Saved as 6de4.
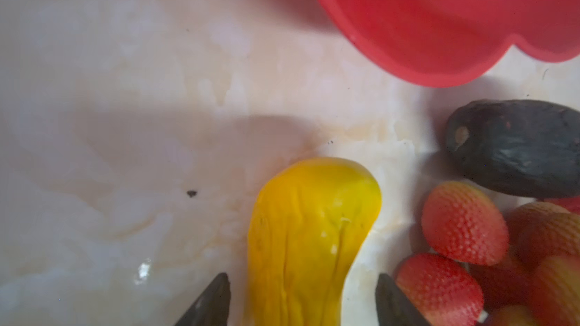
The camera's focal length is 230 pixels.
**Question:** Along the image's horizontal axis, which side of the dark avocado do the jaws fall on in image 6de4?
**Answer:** Left

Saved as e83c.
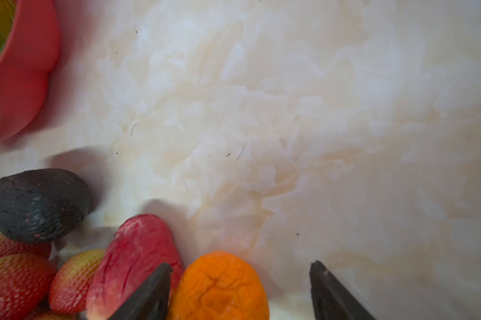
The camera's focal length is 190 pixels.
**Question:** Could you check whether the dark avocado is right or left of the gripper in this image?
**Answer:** Left

